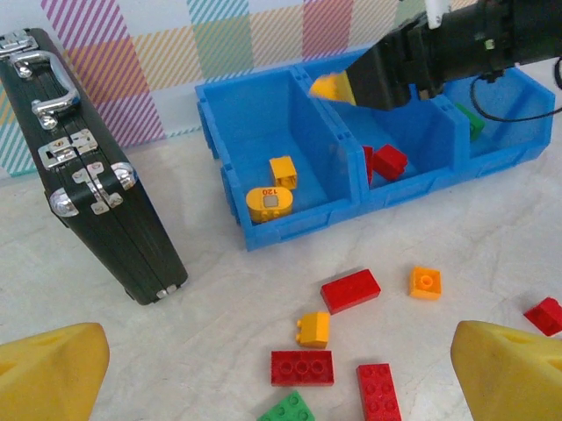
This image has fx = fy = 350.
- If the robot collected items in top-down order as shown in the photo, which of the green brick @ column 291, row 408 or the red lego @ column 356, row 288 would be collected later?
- The green brick.
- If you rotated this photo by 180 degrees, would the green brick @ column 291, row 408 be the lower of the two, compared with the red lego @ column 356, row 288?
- No.
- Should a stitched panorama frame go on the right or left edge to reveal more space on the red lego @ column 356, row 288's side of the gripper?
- Right.
